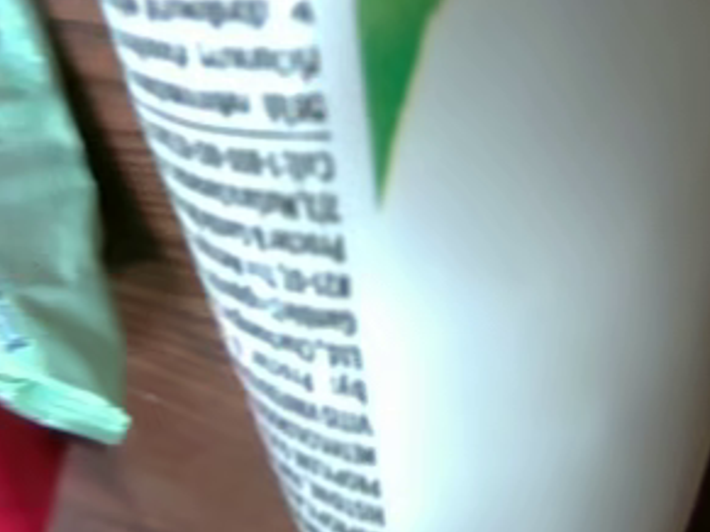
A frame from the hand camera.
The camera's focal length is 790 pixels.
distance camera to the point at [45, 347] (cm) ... 14.9
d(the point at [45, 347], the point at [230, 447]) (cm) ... 4.6
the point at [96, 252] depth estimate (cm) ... 15.6
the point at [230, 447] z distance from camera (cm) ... 17.8
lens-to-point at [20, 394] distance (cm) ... 15.4
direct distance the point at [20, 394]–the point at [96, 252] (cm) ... 2.8
